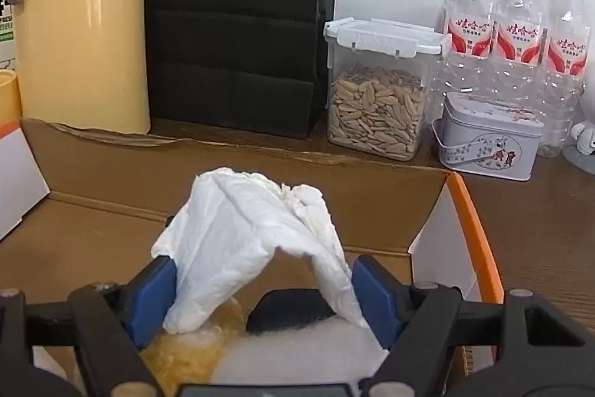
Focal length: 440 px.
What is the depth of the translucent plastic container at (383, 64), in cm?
44.0
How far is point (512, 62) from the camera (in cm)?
43.6
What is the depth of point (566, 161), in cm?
45.8
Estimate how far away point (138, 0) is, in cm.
39.8
